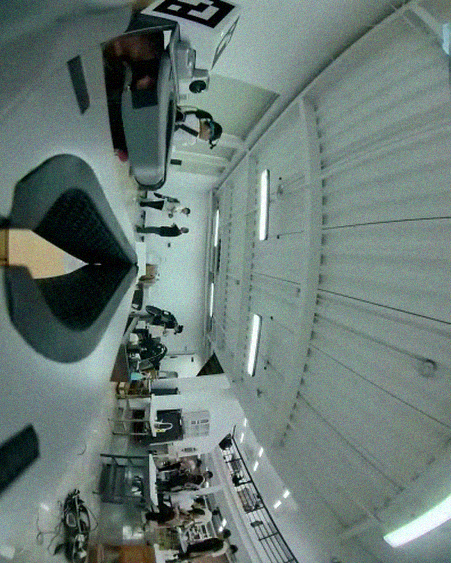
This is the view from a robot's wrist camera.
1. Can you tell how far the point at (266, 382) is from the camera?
around 2.97 m
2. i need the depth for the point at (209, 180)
around 4.58 m
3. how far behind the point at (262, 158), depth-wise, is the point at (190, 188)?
around 1.80 m
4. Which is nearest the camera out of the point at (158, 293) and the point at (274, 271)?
the point at (274, 271)
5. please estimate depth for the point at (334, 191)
around 1.59 m
